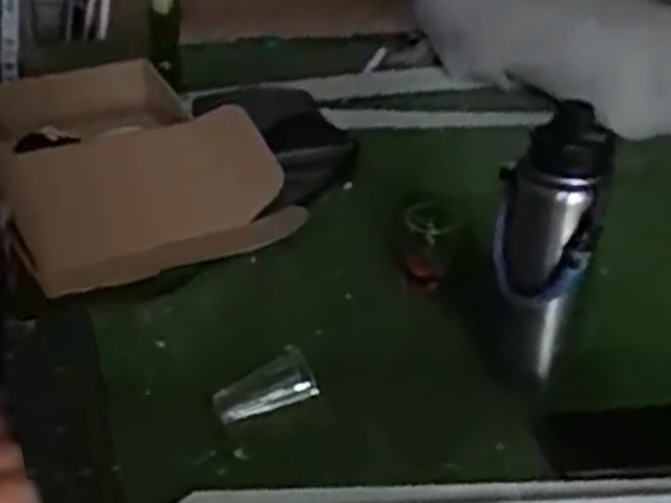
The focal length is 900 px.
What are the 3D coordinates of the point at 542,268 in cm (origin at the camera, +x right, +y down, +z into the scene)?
(17.7, 1.5, 78.0)

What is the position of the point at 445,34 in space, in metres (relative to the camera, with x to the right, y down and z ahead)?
(0.177, -0.348, 1.453)

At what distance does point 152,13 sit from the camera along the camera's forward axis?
4.721 feet

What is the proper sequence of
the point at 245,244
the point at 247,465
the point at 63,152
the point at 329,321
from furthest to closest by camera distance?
the point at 63,152 → the point at 245,244 → the point at 329,321 → the point at 247,465

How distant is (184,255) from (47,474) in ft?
1.112

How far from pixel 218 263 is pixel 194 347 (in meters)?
0.153

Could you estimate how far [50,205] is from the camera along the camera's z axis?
1265 millimetres

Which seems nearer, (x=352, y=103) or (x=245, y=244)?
(x=245, y=244)

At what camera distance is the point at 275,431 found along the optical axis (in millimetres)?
771

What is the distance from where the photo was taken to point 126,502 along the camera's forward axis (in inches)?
29.22

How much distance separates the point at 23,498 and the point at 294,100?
3.386ft

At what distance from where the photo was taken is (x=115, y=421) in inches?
31.01

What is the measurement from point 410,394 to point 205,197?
0.639 metres

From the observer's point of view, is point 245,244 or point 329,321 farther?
point 245,244

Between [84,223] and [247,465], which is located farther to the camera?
[84,223]

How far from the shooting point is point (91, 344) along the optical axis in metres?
0.835

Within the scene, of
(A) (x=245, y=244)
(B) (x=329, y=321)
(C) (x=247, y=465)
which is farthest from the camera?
(A) (x=245, y=244)

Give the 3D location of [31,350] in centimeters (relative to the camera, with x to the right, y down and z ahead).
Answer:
(-29.2, 9.5, 85.1)

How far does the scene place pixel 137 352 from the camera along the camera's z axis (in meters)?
0.869

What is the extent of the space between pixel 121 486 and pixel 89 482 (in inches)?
1.07

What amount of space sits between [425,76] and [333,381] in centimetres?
85.9

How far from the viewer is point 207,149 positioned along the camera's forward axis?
1239 millimetres

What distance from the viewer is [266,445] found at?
76.2 centimetres
